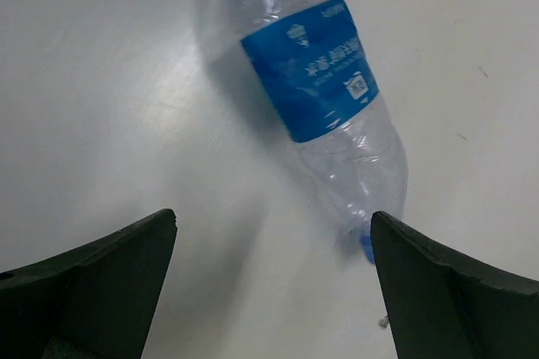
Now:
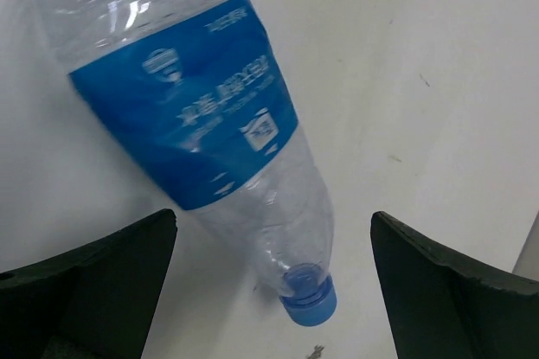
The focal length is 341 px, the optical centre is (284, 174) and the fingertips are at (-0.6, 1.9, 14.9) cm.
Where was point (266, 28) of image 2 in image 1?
[354, 19]
